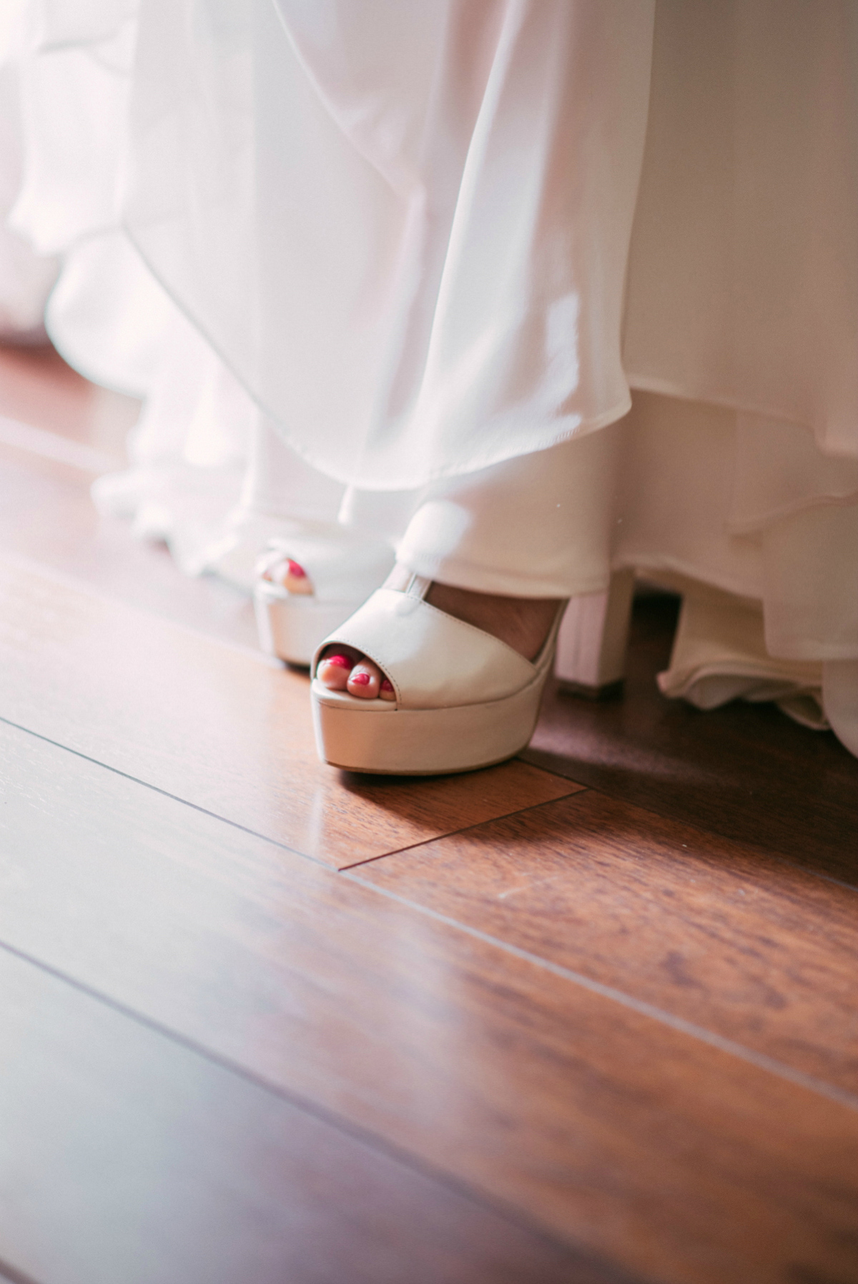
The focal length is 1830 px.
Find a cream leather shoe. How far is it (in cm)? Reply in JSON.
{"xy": [429, 689], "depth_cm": 103.6}
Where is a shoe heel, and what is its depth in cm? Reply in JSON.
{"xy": [596, 641], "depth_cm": 119.1}
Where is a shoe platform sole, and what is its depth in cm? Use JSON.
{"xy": [422, 732], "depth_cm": 103.9}
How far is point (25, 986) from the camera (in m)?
0.820
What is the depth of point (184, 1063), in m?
0.788
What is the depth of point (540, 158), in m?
0.999
